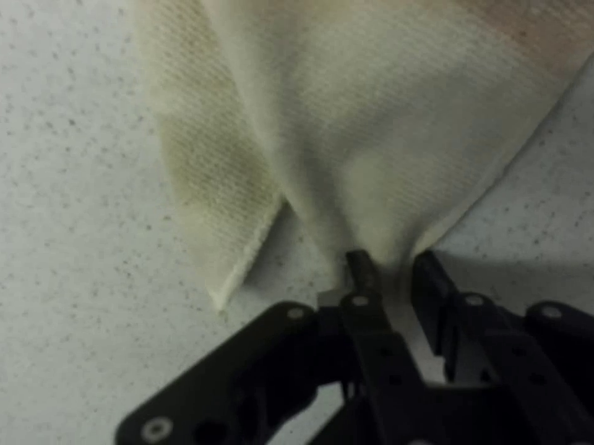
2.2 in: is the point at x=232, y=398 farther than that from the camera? yes
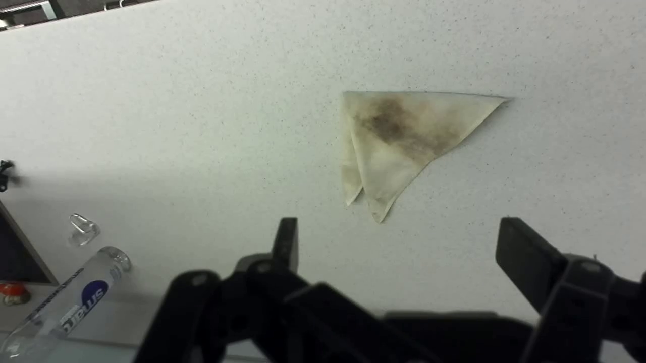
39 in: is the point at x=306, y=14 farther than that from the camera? no
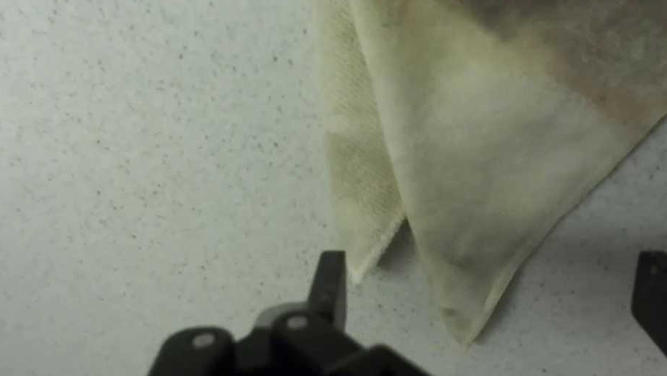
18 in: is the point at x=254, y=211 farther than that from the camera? no
